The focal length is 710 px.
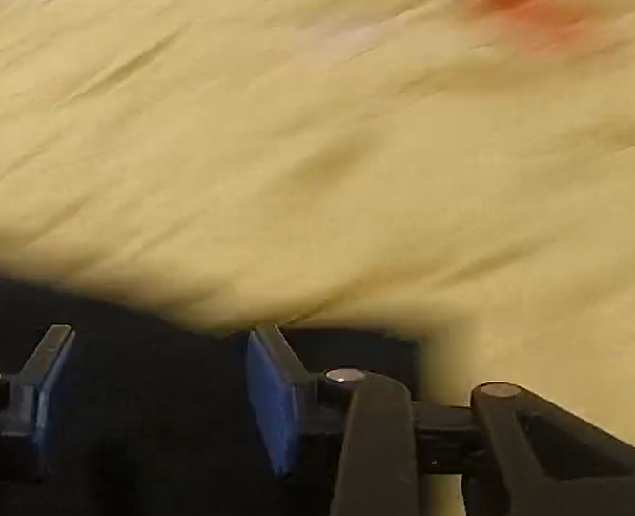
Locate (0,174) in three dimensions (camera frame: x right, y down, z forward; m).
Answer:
(-0.148, -0.038, 0.309)

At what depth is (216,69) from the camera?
397 millimetres

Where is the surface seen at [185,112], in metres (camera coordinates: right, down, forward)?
(-0.068, -0.076, 0.359)

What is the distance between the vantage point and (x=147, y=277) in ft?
0.86

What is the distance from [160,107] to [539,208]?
0.650 feet

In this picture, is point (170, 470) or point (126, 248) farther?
point (126, 248)

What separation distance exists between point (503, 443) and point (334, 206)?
0.719 ft

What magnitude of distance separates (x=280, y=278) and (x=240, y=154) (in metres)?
0.09

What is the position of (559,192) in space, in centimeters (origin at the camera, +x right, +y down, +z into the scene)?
(11.1, -2.7, 31.1)

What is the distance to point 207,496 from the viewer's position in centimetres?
17.2

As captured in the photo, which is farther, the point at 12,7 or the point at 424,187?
the point at 12,7

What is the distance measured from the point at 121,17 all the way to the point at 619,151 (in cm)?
33.7

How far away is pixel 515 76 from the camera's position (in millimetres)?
395

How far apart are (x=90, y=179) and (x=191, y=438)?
0.544 ft

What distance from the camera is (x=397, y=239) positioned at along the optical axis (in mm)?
284

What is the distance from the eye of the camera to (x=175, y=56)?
1.344ft

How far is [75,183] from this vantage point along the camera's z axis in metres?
0.31

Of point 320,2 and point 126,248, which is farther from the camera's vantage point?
point 320,2

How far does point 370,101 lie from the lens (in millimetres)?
369

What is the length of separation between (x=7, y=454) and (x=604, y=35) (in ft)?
1.52

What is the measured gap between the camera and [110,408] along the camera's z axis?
7.35 inches

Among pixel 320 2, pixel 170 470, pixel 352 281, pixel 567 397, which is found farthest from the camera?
pixel 320 2

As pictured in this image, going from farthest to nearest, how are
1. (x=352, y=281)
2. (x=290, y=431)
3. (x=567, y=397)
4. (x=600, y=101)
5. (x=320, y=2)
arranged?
(x=320, y=2) → (x=600, y=101) → (x=352, y=281) → (x=567, y=397) → (x=290, y=431)
